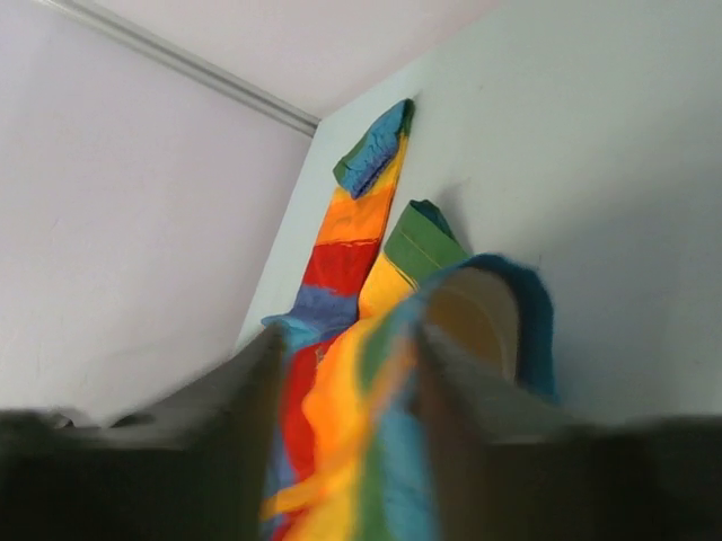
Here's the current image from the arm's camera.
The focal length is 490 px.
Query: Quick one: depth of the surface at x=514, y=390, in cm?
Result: Approximately 9.1 cm.
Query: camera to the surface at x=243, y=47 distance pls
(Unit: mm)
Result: 737 mm.
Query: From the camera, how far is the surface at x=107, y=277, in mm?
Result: It's about 812 mm away.
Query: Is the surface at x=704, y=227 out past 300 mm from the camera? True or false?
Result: false
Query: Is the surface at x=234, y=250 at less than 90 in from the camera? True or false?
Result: true
